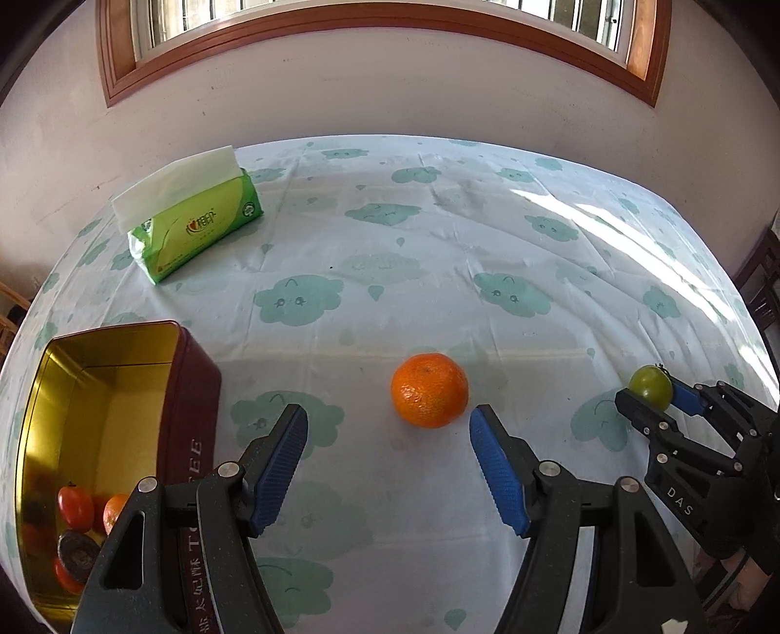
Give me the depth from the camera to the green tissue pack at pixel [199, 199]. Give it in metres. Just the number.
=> 0.213
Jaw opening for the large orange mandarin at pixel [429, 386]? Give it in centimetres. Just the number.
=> 3.9
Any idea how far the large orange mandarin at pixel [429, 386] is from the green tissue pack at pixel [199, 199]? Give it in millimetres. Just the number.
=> 250
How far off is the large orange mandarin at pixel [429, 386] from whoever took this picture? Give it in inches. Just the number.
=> 5.6
